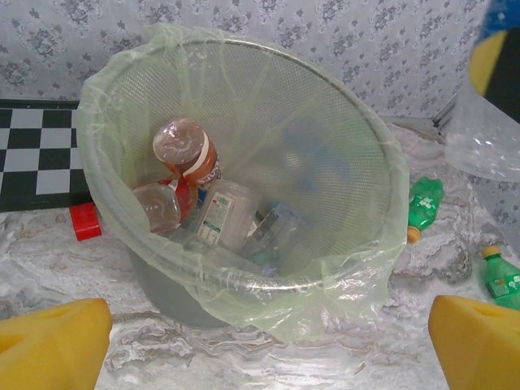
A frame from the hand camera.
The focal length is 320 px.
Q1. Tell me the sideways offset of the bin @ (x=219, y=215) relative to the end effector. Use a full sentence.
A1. The arm's lateral step to align the jaws with the bin @ (x=219, y=215) is 5.9cm left.

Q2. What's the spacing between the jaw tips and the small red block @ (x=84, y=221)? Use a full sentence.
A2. From the fingertips, the distance to the small red block @ (x=84, y=221) comes to 43.9cm.

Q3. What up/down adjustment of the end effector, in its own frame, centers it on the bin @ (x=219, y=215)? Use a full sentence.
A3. In the tool frame, the vertical correction needed to align with the bin @ (x=219, y=215) is 12.2cm down.

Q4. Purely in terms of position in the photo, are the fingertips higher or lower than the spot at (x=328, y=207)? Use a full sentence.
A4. The fingertips are lower in the photo.

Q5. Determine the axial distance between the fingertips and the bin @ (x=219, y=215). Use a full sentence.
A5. Depth-wise, along the approach, the bin @ (x=219, y=215) lies in front of the fingers by 27.8cm.

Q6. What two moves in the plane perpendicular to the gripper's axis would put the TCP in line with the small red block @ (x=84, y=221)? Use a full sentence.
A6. To center the small red block @ (x=84, y=221) on the tool axis, the gripper moves 26.0cm left and 15.6cm down.

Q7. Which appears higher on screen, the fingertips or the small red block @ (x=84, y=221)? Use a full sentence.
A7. The small red block @ (x=84, y=221) is higher in the photo.

